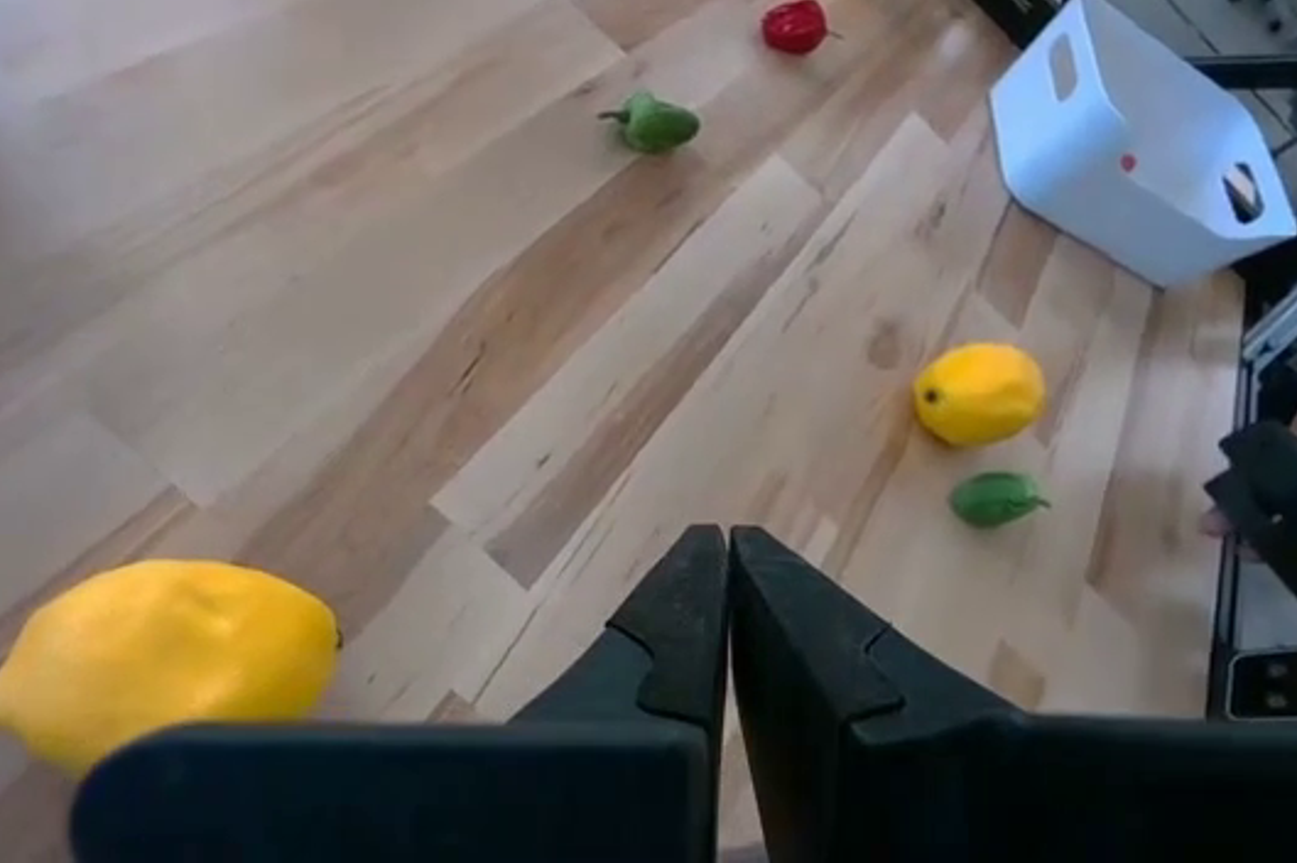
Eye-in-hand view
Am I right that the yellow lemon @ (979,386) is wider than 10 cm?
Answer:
No.
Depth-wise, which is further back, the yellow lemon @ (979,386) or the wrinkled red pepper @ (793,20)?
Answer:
The wrinkled red pepper.
